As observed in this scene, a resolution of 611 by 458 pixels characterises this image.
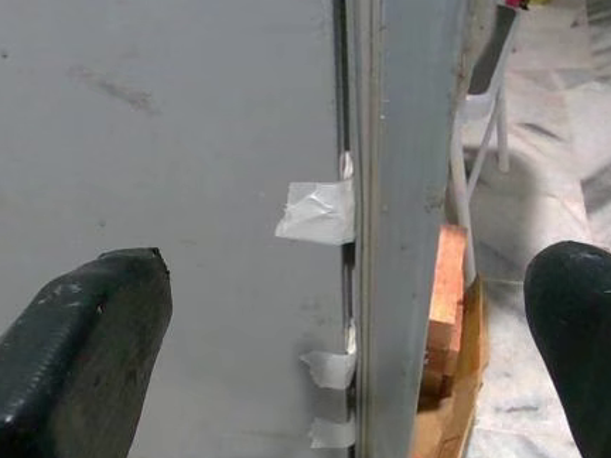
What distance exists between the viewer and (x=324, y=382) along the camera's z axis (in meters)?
0.359

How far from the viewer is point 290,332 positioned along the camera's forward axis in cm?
32.9

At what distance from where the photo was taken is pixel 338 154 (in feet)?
0.778

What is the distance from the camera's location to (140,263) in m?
0.090

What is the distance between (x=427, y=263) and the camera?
28.2 cm

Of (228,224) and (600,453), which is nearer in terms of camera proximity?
(600,453)

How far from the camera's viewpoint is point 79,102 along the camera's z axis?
246 millimetres

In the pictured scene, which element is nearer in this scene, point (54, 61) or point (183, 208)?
point (54, 61)

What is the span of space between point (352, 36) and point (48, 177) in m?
0.167

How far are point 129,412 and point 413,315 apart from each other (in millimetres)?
240

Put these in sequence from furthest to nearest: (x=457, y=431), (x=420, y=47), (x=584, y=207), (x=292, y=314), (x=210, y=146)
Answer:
(x=584, y=207)
(x=457, y=431)
(x=292, y=314)
(x=210, y=146)
(x=420, y=47)

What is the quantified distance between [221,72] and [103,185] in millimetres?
93

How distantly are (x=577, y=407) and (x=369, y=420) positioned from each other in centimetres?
32.0

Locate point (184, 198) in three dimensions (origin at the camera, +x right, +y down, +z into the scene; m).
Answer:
(-0.057, -0.014, 0.271)

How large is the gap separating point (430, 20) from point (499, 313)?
3.077 feet

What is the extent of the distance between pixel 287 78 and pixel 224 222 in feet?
0.283

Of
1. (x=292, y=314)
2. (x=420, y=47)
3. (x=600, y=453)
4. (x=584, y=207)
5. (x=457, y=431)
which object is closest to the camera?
(x=600, y=453)

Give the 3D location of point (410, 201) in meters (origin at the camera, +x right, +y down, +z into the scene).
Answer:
(0.046, -0.012, 0.251)

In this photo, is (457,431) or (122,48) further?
(457,431)

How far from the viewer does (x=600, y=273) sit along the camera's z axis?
3.31 inches

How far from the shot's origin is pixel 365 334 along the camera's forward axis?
1.056 ft

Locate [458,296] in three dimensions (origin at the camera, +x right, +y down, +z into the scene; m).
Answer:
(0.231, 0.102, 0.862)

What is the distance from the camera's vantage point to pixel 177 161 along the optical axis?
10.12 inches
